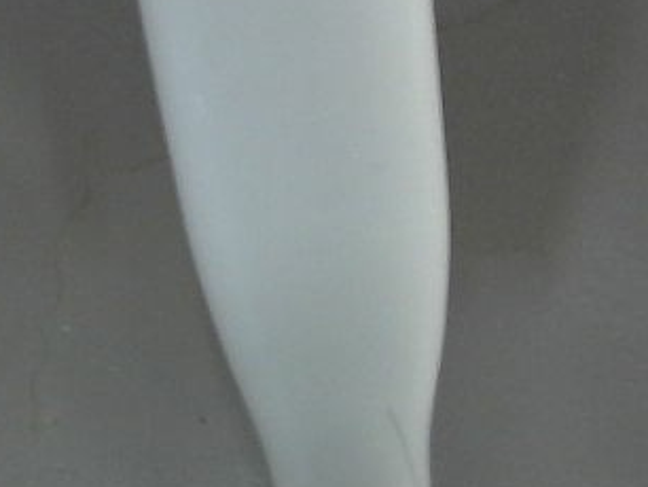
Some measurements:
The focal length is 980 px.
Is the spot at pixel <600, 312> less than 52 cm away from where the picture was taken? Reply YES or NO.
YES
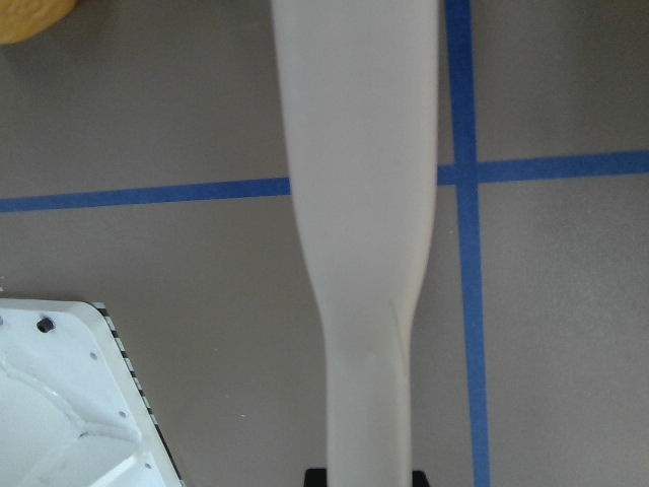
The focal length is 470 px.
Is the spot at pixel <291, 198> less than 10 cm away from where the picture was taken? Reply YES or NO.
NO
